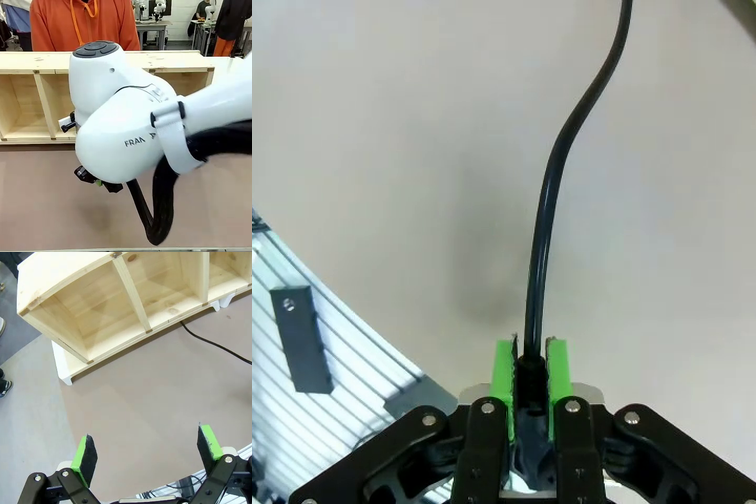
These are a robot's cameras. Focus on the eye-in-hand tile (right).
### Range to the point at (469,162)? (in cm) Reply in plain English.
The depth of the point at (469,162) is 26.6 cm.

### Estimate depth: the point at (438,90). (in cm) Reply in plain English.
From where the picture was taken, the point at (438,90) is about 25.6 cm away.

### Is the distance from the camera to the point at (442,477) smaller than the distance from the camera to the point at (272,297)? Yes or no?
yes

